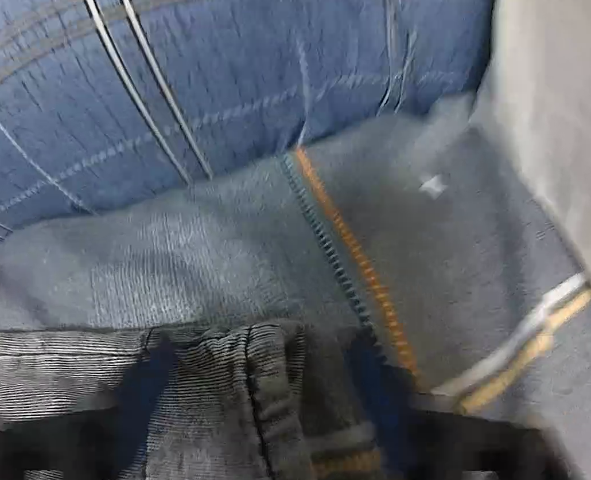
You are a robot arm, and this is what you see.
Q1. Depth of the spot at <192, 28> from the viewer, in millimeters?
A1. Its depth is about 113 millimeters.

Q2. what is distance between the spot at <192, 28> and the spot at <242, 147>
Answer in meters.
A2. Straight line: 0.064 meters.

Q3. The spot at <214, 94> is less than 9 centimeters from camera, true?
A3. no

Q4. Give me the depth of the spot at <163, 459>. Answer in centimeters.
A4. It's 8.6 centimeters away.

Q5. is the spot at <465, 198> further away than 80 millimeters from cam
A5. yes

